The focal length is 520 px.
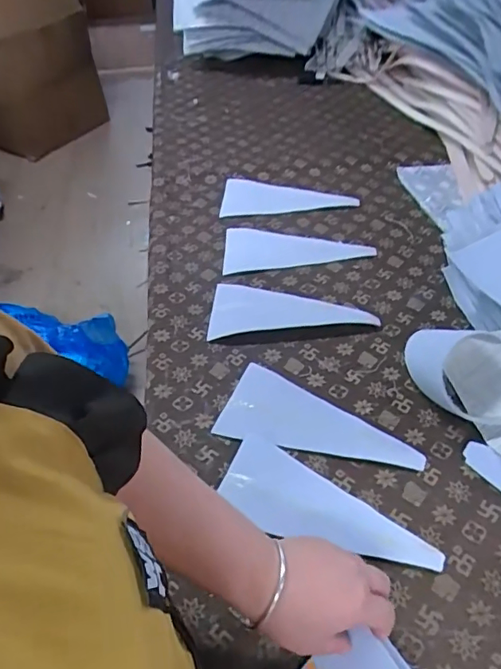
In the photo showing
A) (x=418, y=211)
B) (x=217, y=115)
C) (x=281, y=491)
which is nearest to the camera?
(x=281, y=491)

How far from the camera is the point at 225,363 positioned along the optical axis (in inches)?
25.98

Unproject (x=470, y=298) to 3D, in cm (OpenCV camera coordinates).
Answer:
(29.9, -4.9, 70.6)

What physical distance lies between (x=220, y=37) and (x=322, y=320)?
0.819 metres

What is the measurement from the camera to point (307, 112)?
3.607 feet

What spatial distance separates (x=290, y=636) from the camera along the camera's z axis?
36.4 centimetres

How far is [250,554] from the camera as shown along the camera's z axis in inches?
14.13

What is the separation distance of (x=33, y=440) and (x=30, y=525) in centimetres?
3.6

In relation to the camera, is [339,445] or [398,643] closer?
[398,643]

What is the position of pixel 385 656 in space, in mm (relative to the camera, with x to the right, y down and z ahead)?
(108, 259, 405)

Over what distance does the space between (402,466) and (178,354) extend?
1.008ft

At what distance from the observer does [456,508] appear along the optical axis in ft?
1.704

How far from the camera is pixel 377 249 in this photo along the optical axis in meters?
0.798

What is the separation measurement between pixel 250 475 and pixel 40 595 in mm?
399

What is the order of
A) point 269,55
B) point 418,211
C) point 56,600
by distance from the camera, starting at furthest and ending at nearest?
point 269,55 > point 418,211 > point 56,600

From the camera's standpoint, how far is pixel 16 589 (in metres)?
0.157

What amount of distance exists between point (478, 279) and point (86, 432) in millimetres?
607

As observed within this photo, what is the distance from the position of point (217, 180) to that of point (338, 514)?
628 millimetres

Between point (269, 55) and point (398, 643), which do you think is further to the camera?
point (269, 55)

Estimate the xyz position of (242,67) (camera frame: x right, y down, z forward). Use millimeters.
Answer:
(-18, -614, 1231)

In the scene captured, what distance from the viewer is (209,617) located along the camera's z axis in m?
0.453

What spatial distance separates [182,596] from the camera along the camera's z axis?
465mm

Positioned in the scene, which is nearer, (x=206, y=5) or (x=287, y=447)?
(x=287, y=447)
